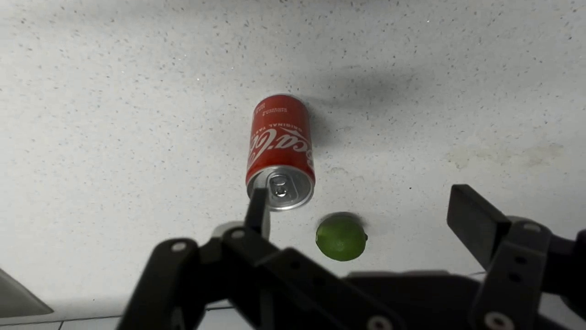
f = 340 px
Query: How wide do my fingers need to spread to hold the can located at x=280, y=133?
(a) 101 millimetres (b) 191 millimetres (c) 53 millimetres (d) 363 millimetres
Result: (c)
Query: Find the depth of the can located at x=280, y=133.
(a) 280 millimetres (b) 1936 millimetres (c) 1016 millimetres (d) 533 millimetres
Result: (a)
